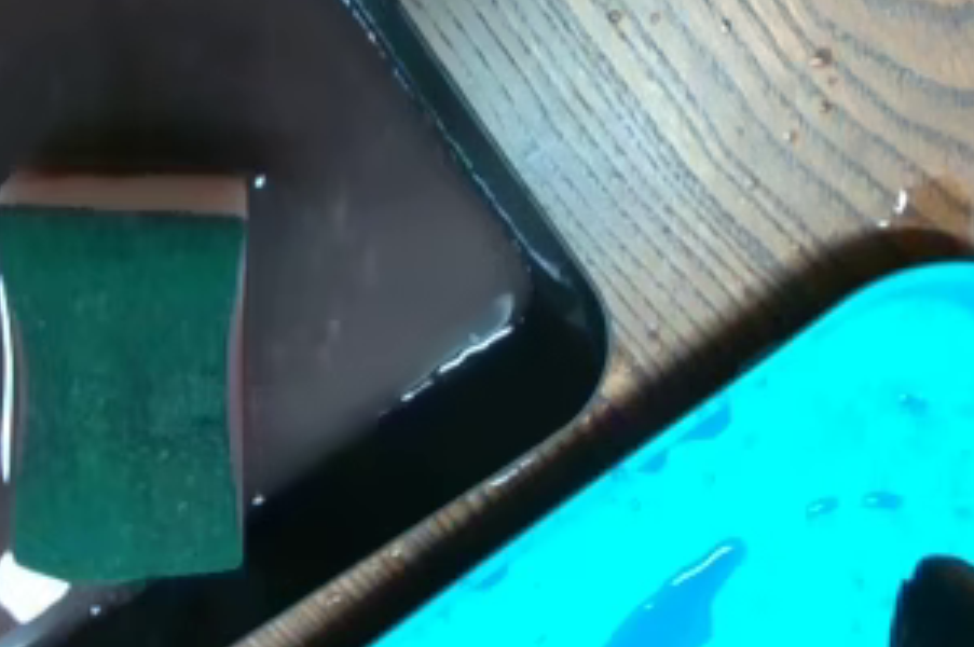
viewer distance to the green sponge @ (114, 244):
22.1 centimeters.
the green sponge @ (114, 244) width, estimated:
4.7 centimeters.
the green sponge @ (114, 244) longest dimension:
9.3 centimeters.
